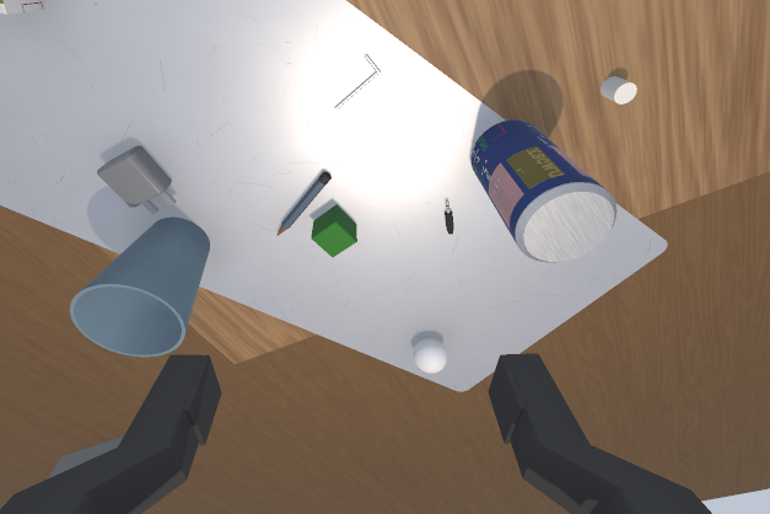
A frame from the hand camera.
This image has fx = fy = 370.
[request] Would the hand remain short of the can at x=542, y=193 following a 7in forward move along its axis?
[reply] No.
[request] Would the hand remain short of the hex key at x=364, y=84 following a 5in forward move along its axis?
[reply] Yes.
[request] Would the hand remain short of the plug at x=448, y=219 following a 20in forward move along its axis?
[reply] No.
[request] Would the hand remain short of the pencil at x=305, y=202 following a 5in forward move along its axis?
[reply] Yes.
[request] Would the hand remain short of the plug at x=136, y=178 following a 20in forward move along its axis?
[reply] No.
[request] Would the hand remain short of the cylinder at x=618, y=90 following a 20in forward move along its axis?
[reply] No.
